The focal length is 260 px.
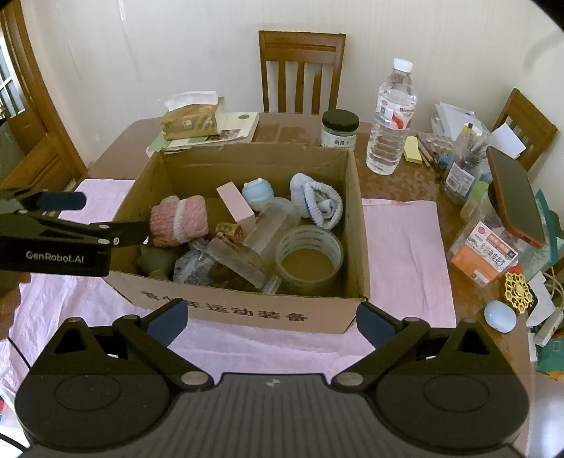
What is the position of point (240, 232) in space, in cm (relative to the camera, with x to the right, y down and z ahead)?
(-4.3, -1.1, 34.8)

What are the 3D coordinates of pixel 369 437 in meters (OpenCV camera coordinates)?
(0.017, 0.036, 0.035)

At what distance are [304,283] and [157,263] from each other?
189 mm

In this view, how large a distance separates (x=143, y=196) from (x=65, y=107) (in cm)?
201.1

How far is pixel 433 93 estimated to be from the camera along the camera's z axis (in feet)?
3.106

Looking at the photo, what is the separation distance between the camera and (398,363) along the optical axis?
0.063m

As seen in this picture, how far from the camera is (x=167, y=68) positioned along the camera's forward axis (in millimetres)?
1124

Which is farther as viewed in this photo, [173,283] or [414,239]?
[414,239]

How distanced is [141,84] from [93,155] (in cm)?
91.6

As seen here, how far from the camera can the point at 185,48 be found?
102.3 cm

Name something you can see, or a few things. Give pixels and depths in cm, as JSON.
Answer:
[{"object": "pink knit sock", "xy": [178, 220], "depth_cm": 31.5}, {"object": "pink cloth", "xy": [405, 254], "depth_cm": 35.0}]

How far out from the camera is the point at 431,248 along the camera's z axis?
353 mm

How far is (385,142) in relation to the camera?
1.327 feet

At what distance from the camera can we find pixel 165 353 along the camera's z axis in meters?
0.065

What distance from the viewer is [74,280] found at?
34.5cm

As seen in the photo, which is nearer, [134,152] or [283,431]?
[283,431]

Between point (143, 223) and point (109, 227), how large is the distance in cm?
3.8
